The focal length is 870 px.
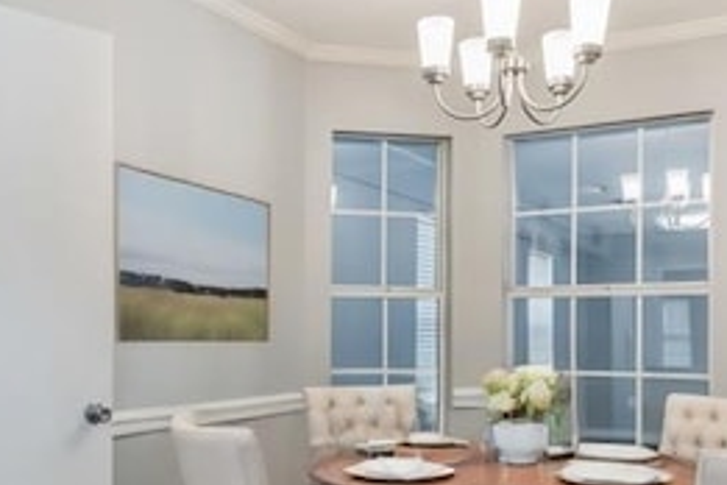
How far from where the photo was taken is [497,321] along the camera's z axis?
4.38 metres

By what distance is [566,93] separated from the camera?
9.98 feet

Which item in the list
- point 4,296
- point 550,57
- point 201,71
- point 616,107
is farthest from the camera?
point 616,107

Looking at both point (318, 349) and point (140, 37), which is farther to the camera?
point (318, 349)

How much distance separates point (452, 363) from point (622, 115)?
1.39 m

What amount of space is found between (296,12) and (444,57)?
1249 millimetres

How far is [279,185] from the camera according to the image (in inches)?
156

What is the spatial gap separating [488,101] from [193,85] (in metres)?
1.48

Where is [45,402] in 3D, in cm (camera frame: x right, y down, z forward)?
(-93, 47, 243)

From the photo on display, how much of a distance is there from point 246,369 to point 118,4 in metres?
1.52

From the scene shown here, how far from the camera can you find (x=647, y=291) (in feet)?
13.8

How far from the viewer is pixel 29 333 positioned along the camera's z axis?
242 cm

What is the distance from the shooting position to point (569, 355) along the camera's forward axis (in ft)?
14.2

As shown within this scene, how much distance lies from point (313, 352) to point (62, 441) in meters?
1.74

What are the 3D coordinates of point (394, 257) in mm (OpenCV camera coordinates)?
(140, 89, 4401)

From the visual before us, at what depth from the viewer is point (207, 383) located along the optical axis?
338 centimetres

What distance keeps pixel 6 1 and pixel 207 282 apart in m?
1.26

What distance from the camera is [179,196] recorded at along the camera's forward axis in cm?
331

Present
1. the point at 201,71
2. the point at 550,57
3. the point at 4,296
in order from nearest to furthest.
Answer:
1. the point at 4,296
2. the point at 550,57
3. the point at 201,71

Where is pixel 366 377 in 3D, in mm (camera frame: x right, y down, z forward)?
(5, 676, 4270)

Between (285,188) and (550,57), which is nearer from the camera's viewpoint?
(550,57)

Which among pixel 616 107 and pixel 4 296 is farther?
pixel 616 107

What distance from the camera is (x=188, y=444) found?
1.82m
